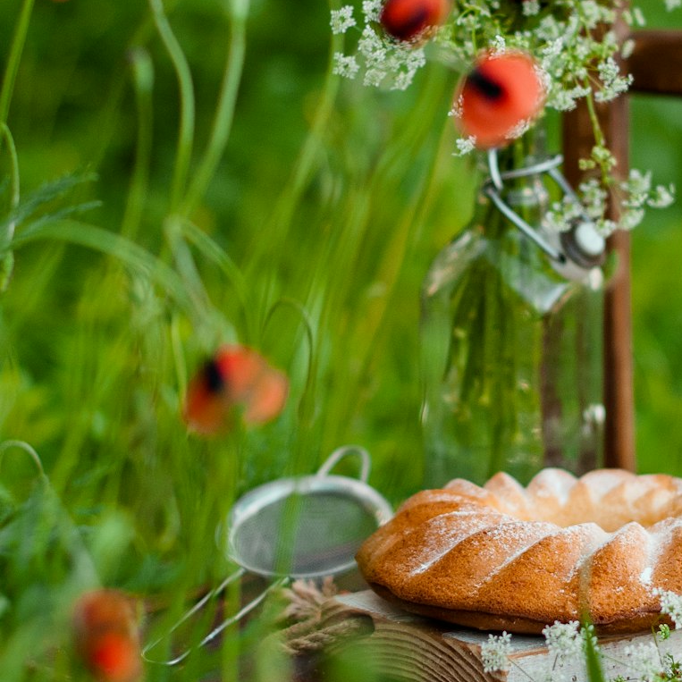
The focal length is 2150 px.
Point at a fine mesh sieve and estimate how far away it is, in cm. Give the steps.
Position in the image: (294, 535)
Endpoints: (145, 653), (369, 469)
Size in pixels = √((369 − 145)² + (653 − 469)²) = 290 px
Actual size ≈ 16.2 cm
Distance = focal length × actual size / size in pixels = 2150 × 16.2 / 290 = 120.1 cm
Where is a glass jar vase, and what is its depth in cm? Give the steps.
Position in the image: (513, 335)
Endpoints: (504, 471), (531, 133)
Size in pixels = √((531 − 504)² + (471 − 133)²) = 339 px
Actual size ≈ 19.1 cm
Distance = focal length × actual size / size in pixels = 2150 × 19.1 / 339 = 121.1 cm
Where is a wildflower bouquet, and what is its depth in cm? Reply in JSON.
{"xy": [517, 12], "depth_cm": 116.1}
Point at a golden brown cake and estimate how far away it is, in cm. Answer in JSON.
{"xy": [578, 550], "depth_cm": 101.4}
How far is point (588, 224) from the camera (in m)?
1.183
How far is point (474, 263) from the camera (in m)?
1.200
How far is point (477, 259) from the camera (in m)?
1.200
